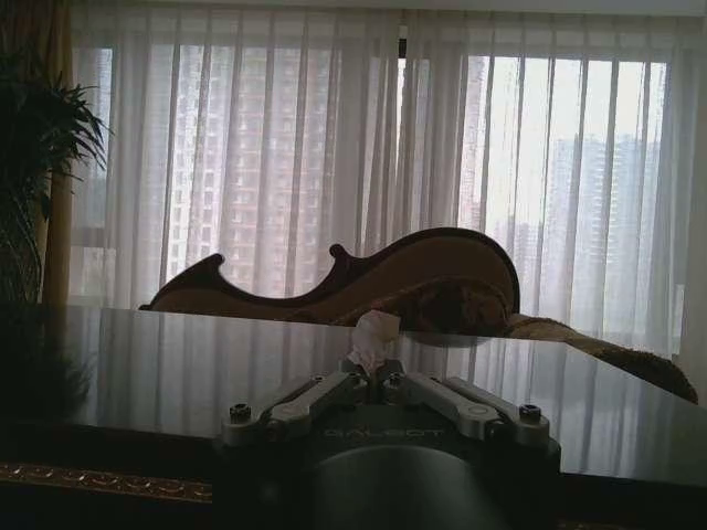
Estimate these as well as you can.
[INFO] farther of point [273, 343] and point [145, 112]: Point [145, 112].
[INFO] distance camera to point [98, 67]: 2.60 m.
[INFO] nearest pick (point [487, 200], point [371, 277]): Point [371, 277].
[INFO] depth to point [158, 147]: 2.57 m.
[INFO] distance from camera to point [29, 226]: 1.93 m.
[INFO] straight-line distance point [487, 200] to point [29, 226]: 2.32 m.
[INFO] distance point [145, 112] to point [371, 277]: 1.78 m.
